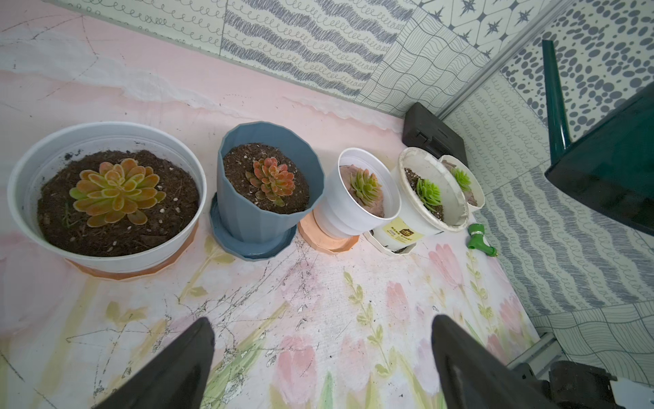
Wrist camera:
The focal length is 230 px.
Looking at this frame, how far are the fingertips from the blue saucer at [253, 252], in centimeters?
Something like 26.9 centimeters.
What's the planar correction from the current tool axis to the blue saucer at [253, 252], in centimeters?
The alignment correction needed for the blue saucer at [253, 252] in the tool frame is 10.4 centimeters to the left and 13.3 centimeters down.
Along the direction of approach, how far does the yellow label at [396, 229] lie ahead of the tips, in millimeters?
Approximately 297 millimeters.
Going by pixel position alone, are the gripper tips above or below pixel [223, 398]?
In the photo, the gripper tips are above pixel [223, 398].
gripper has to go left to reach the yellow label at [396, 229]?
No.
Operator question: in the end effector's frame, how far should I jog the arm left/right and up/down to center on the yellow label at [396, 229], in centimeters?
Move 13.8 centimeters to the right and 15.3 centimeters down.
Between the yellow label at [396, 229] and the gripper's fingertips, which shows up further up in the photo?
The yellow label at [396, 229] is further up in the photo.
